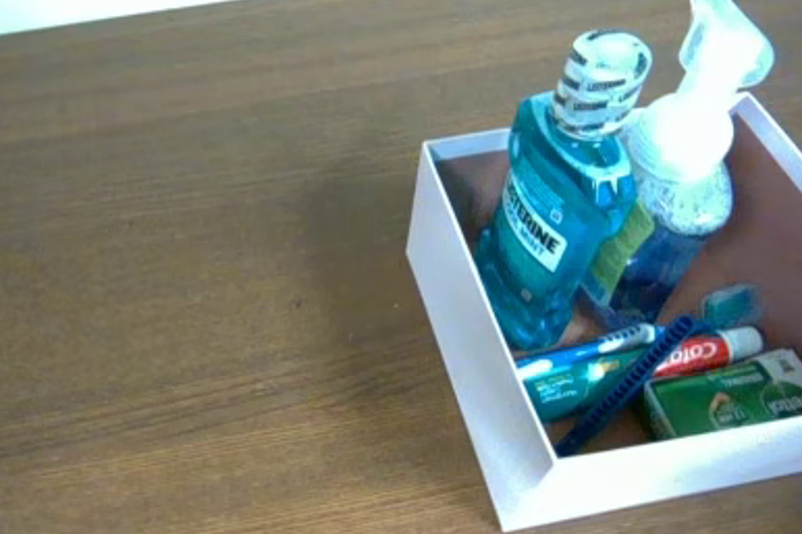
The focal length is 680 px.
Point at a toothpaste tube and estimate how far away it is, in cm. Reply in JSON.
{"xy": [568, 389], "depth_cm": 37.0}
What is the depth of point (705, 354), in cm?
36.7
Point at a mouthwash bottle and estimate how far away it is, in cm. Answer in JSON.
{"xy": [568, 196], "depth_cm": 30.0}
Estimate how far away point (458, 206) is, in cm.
40.6
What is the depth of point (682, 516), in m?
0.344
